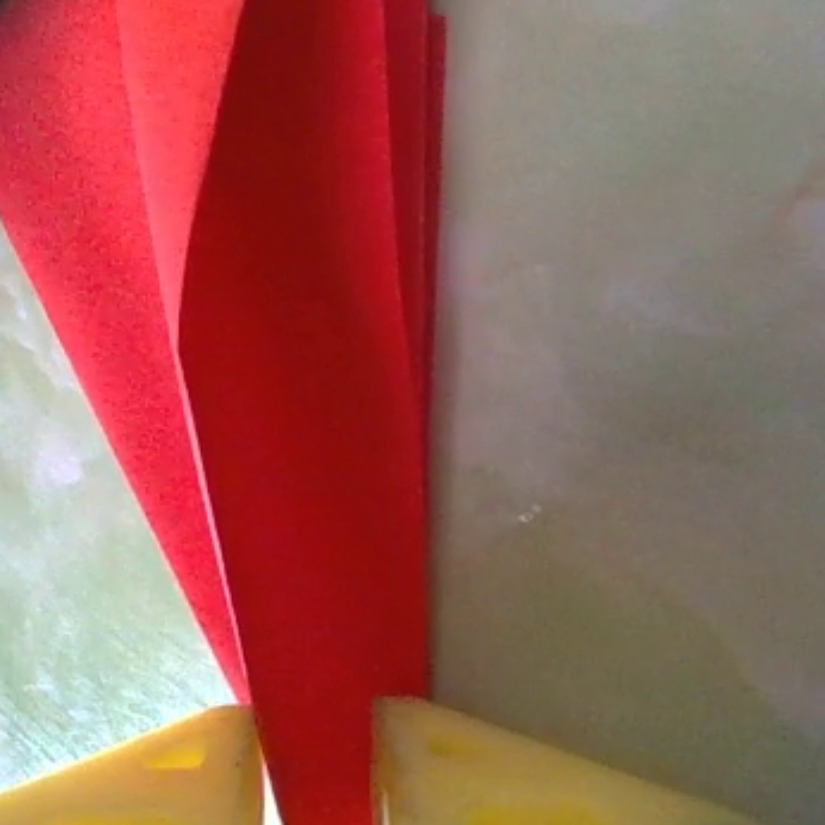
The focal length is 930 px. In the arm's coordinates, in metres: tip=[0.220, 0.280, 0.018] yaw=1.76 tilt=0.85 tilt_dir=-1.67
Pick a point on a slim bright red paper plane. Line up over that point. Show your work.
Slim bright red paper plane: at (201, 110)
Where the gripper would land: (326, 739)
Error right in the image ≈ -0.015 m
Error up in the image ≈ 0.062 m
Image right, in the arm's axes = (cos(yaw), sin(yaw)) = (cos(1.76), sin(1.76)) = (-0.188, 0.982)
Image up, in the arm's axes = (-sin(yaw), cos(yaw)) = (-0.982, -0.188)
Move = error right × image right + error up × image up = -0.015 × (-0.188, 0.982) + 0.062 × (-0.982, -0.188) = (-0.058, -0.026) m
Goal = tip + move = (0.220, 0.280) + (-0.058, -0.026) = (0.162, 0.254) m
Length of the move = √((-0.058)² + (-0.026)²) = 0.064 m
Lined up already (within 0.02 m)? 0.064 ≥ 0.02, so no
